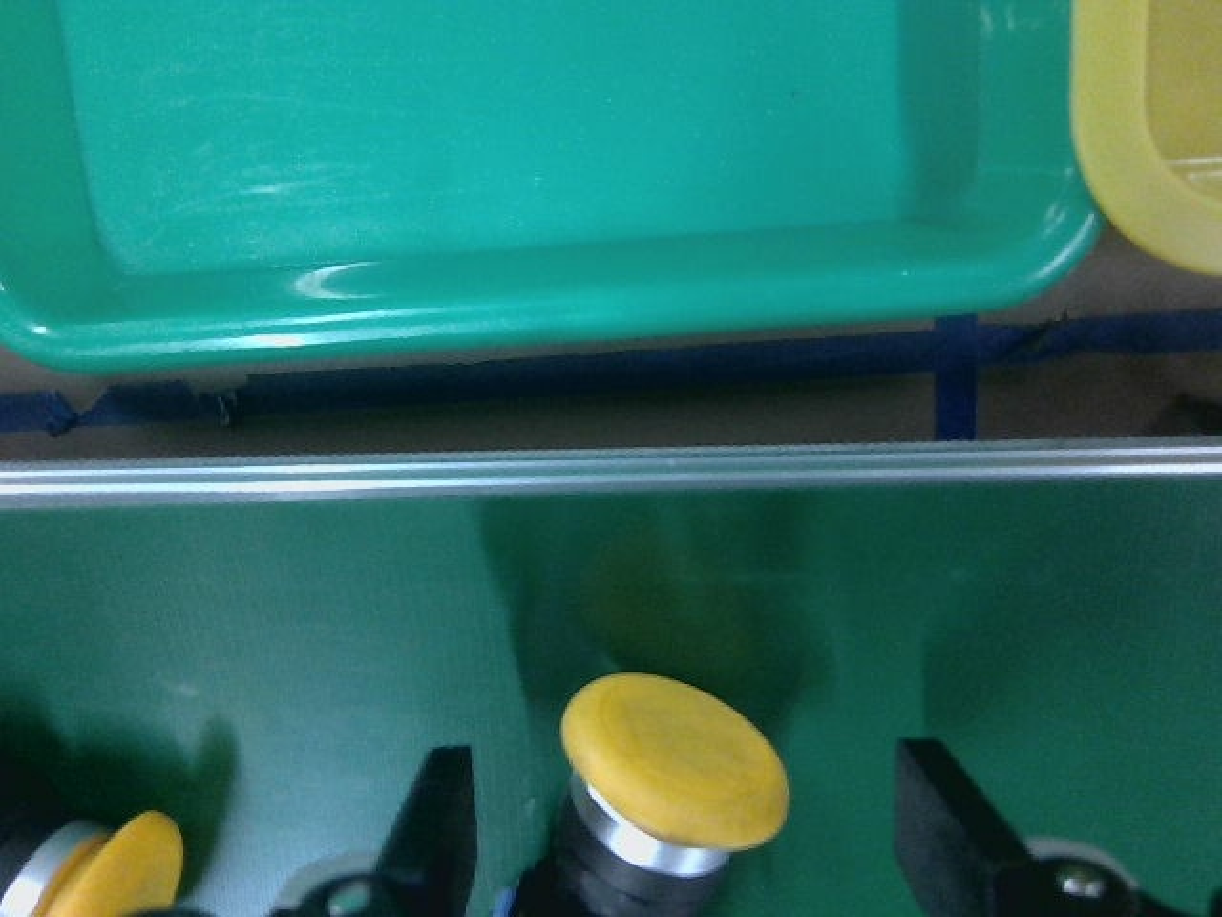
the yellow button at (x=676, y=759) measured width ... 26 mm
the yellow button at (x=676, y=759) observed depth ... 150 mm
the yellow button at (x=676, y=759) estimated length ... 41 mm
